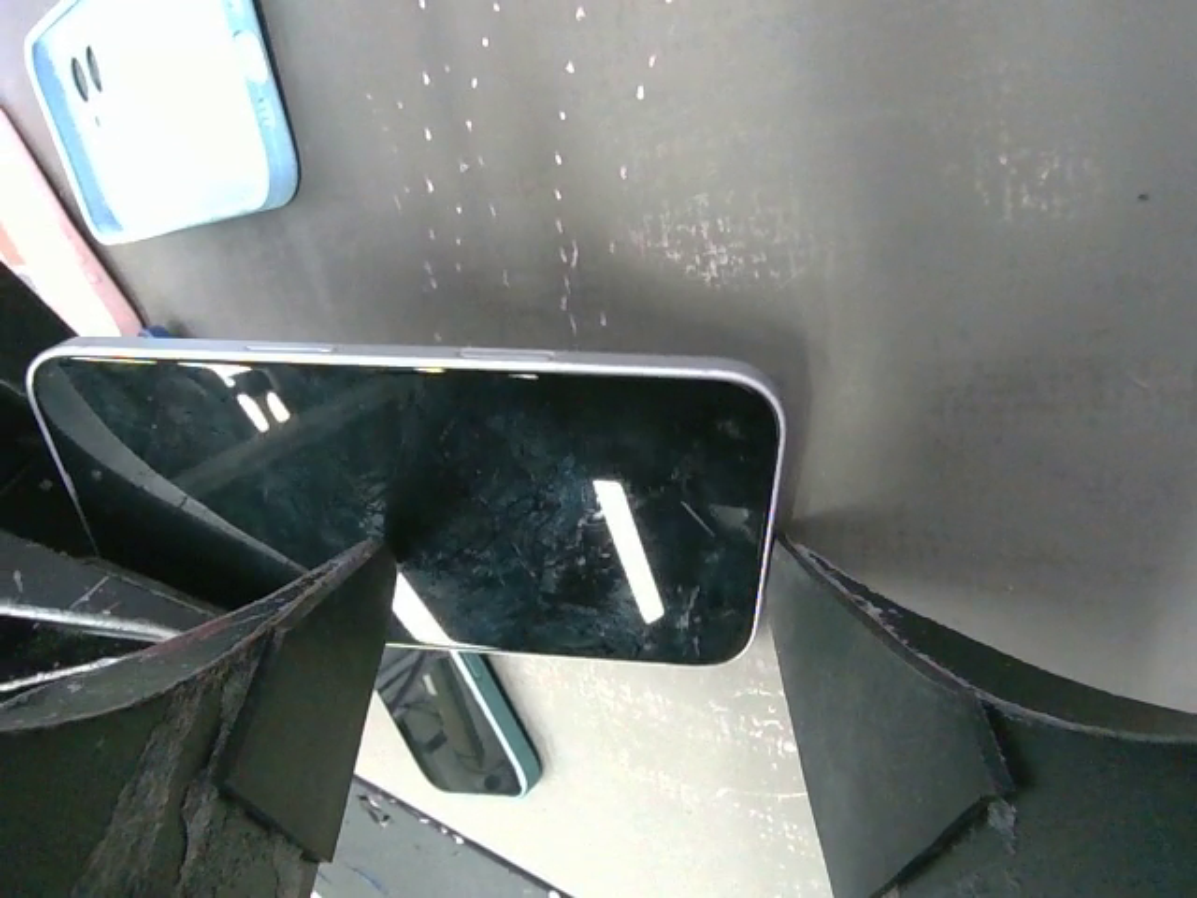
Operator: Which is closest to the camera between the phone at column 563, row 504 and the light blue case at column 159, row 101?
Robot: The phone.
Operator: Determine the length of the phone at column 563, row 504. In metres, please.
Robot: 0.14 metres.
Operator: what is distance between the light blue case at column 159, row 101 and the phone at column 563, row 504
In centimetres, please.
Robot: 22 centimetres.
